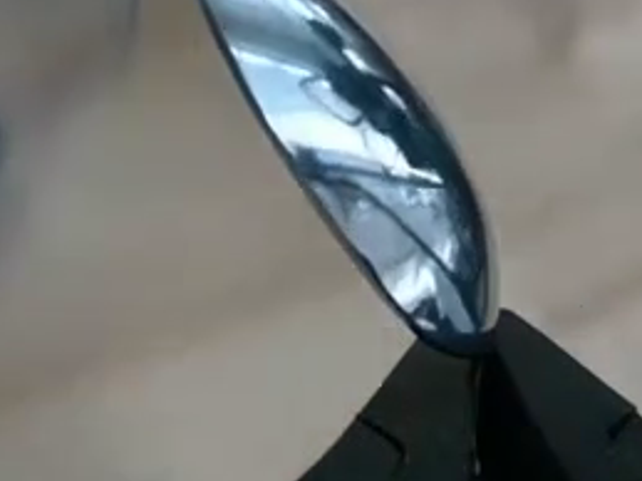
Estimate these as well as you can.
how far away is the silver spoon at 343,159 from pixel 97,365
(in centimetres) 15.8cm or so.
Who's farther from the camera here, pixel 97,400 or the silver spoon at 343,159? It would be pixel 97,400.
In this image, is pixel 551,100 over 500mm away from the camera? no
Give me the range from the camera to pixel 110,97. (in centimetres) 27.0cm, roughly.
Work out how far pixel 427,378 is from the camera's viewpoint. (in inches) That's 3.3in.
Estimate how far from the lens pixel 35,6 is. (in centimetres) Approximately 27.2cm.
